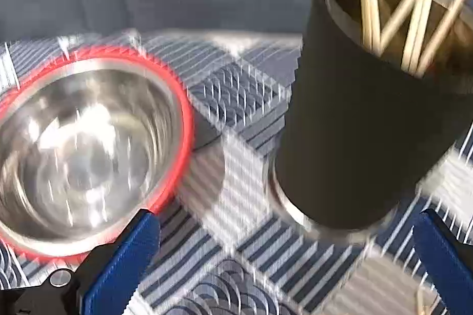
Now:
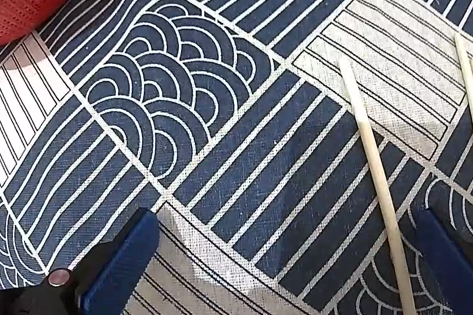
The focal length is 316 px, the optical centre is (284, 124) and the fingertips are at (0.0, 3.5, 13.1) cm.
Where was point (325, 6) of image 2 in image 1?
[336, 276]
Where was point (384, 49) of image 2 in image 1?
[370, 307]
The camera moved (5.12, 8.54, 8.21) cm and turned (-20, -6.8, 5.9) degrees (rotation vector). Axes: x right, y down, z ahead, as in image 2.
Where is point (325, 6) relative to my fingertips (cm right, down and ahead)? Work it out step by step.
In image 1: (336, 276)
Lens distortion: too large to triangulate
Depth ≈ 14.5 cm
Right of the camera ≈ 2.0 cm
Down from the camera ≈ -5.7 cm
From the fingertips = (right, down, depth) - fingertips = (2.0, -5.7, 14.5) - (0.0, 3.5, 13.1) = (2.0, -9.2, 1.4) cm
Between the fingers? no
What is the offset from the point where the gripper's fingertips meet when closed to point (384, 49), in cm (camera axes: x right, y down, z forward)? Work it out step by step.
In image 1: (370, 307)
Lens distortion: too large to triangulate
Depth ≈ 13.7 cm
Right of the camera ≈ 4.6 cm
Down from the camera ≈ -3.4 cm
From the fingertips = (right, down, depth) - fingertips = (4.6, -3.4, 13.7) - (0.0, 3.5, 13.1) = (4.6, -6.9, 0.6) cm
Between the fingers? no
